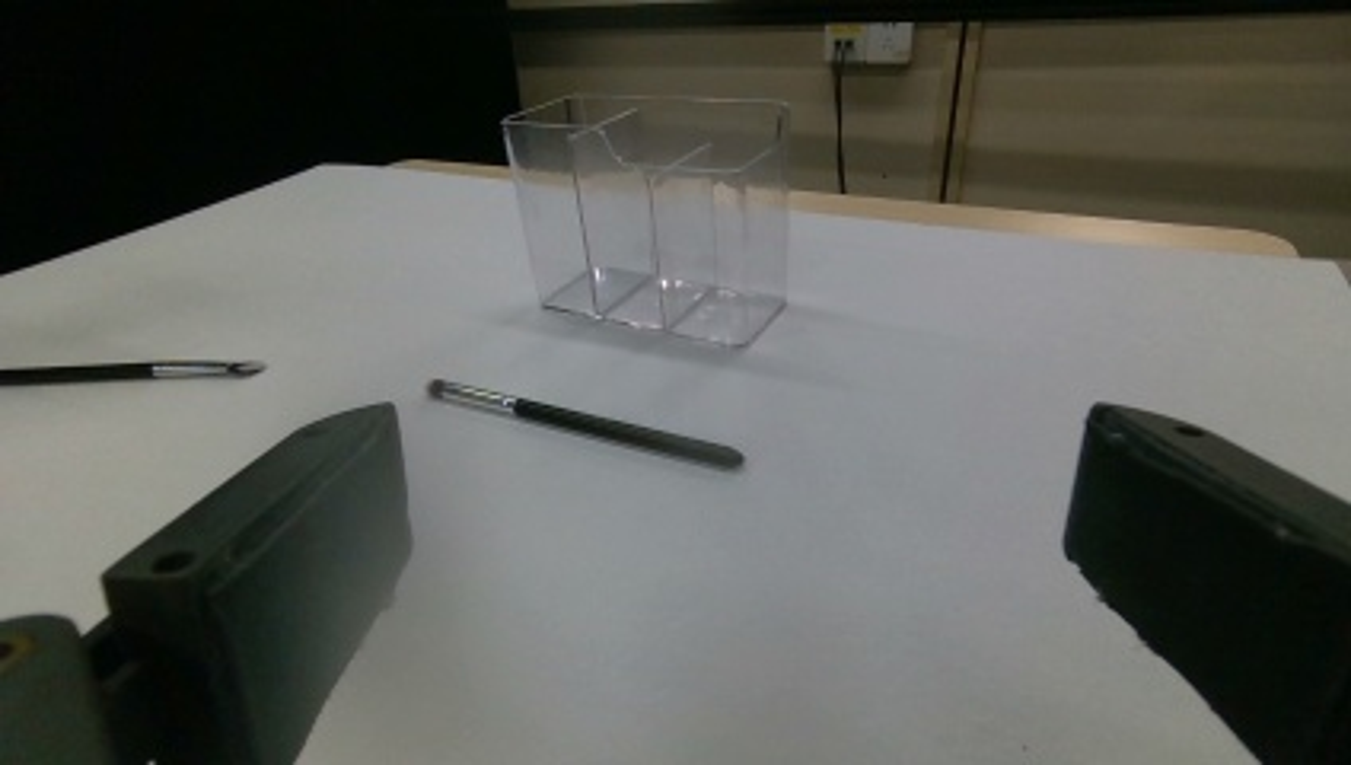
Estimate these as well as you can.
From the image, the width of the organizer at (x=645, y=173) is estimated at 13 centimeters.
